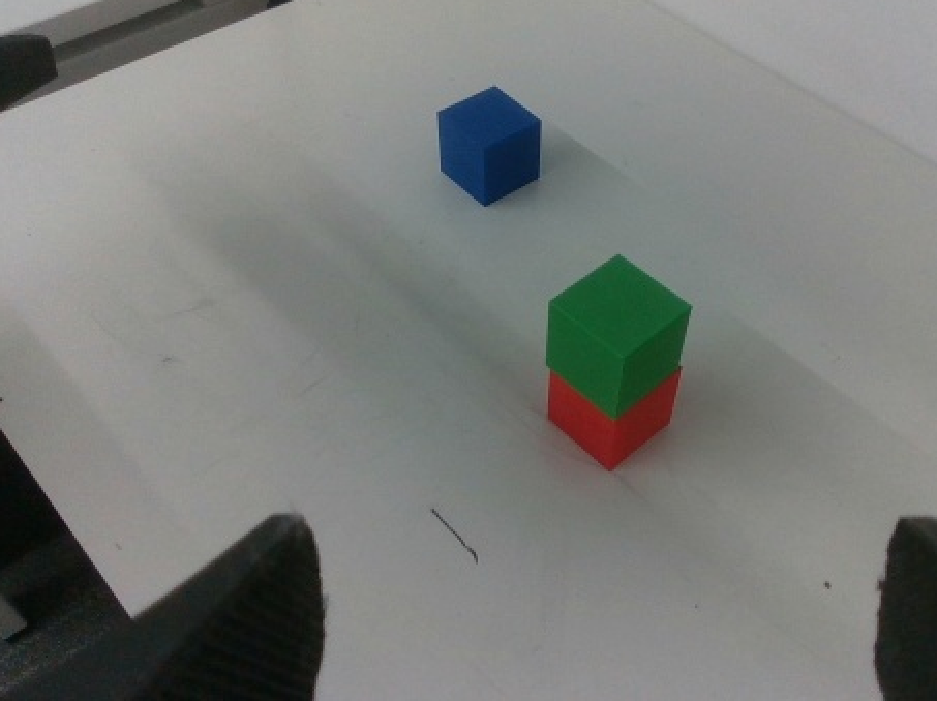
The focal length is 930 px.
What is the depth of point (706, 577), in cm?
47.7
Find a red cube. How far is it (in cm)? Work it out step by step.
Location: (609, 427)
Endpoints: (551, 421), (671, 419)
Apparent span = √((671 - 551)² + (421 - 419)²) = 120 px
Real span ≈ 6.8 cm
Depth = focal length × real span / apparent span = 930 × 6.8 / 120 = 52.7 cm
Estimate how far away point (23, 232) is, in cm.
61.9
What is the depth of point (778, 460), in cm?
52.7
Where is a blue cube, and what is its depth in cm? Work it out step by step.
Location: (489, 143)
Endpoints: (468, 99), (514, 192)
Apparent span = √((514 - 468)² + (192 - 99)²) = 104 px
Real span ≈ 7.0 cm
Depth = focal length × real span / apparent span = 930 × 7.0 / 104 = 62.6 cm
